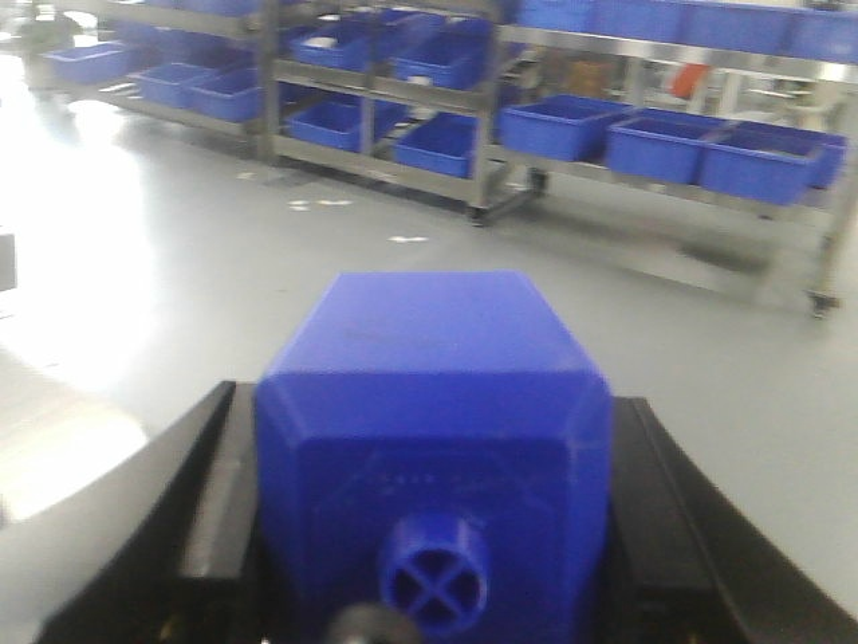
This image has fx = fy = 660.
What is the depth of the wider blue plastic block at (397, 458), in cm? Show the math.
Actual span ≈ 4.3 cm
Opposite edges: (259, 458), (607, 458)
Apparent span = 607 − 259 = 348 px
Depth = focal length × actual span / apparent span = 660 × 4.3 / 348 = 8.2 cm
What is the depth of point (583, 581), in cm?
8.2
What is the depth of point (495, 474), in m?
0.078
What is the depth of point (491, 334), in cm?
9.5
